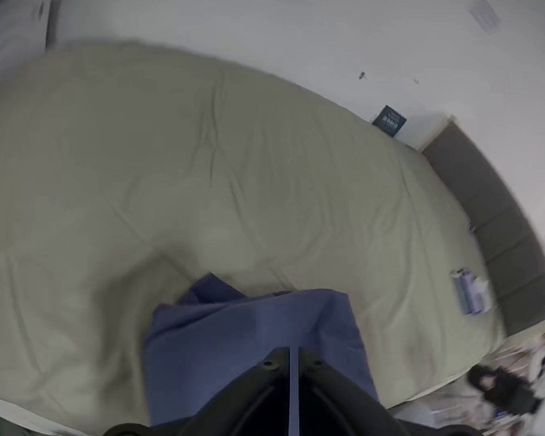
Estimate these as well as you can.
Q: Which of pixel column 216, row 160 and pixel column 152, row 384 is the camera farther from?
A: pixel column 216, row 160
Q: What's the z-distance of pixel column 200, row 253 from the camera?
A: 10.8 inches
Q: Does pixel column 104, row 222 lie beyond 6 inches of the camera?
A: yes
Q: Check which of pixel column 297, row 73 and pixel column 427, row 345 is farther from the camera.
A: pixel column 297, row 73
Q: How far back from the lens is pixel column 164, row 200?
A: 11.7 inches
Q: what is distance between pixel column 104, row 222 and pixel column 152, row 384
A: 7.5 inches
